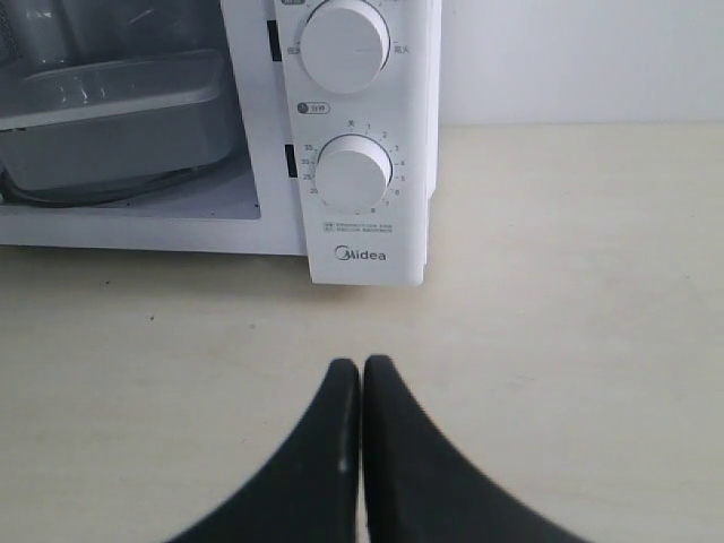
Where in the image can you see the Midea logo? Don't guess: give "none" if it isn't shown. 362,256
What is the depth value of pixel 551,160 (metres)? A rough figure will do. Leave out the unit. 0.58
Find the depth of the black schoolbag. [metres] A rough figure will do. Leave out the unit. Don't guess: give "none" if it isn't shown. none
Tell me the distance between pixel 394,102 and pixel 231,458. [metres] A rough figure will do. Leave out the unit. 0.22
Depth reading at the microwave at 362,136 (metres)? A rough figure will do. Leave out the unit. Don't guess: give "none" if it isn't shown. 0.33
